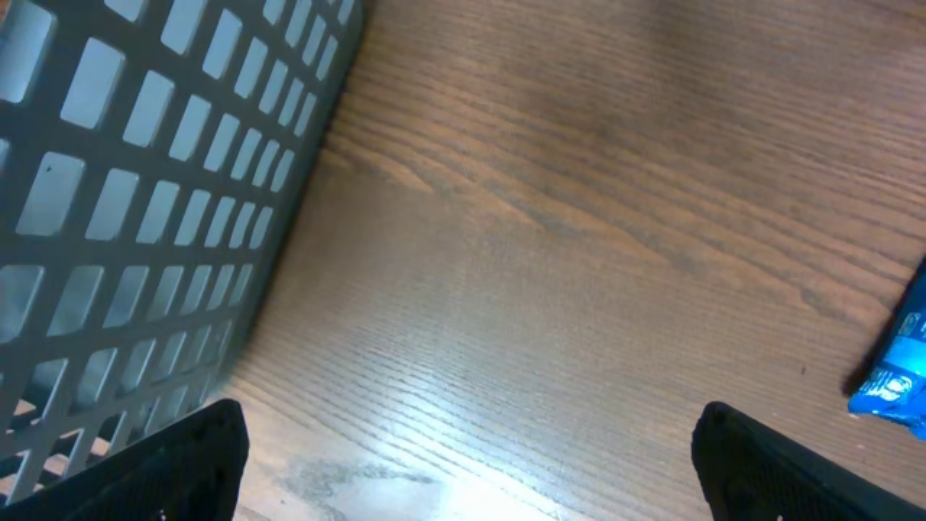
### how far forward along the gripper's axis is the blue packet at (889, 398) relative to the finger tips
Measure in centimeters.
About 13.4 cm along the axis.

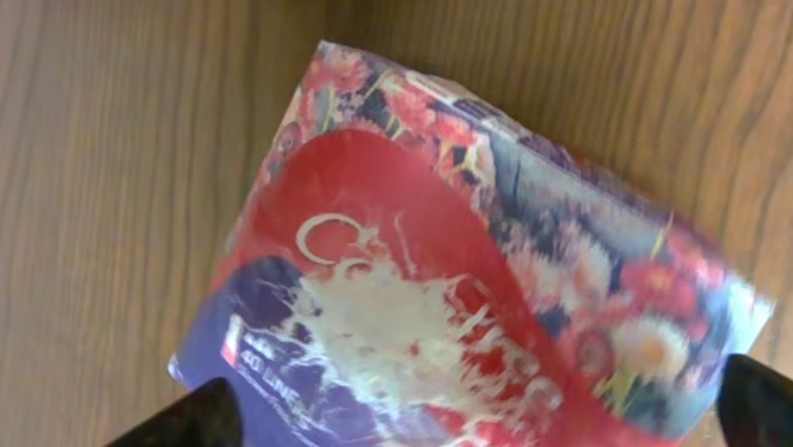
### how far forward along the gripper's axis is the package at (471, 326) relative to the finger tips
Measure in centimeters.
About 3.0 cm along the axis.

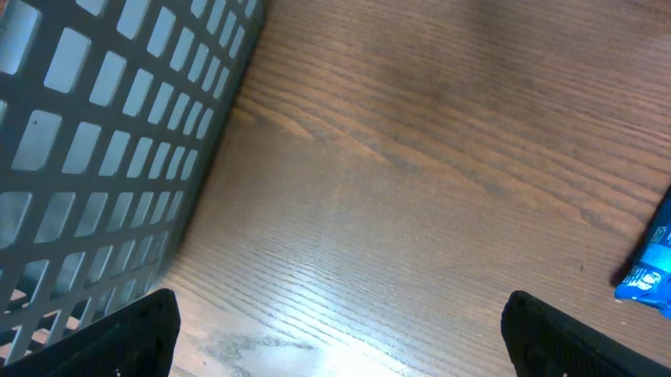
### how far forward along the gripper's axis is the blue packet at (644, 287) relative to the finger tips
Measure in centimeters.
About 13.5 cm along the axis.

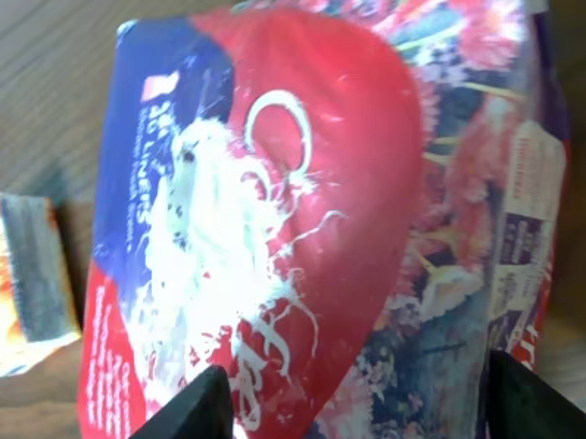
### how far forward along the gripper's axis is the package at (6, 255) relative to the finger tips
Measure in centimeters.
About 10.5 cm along the axis.

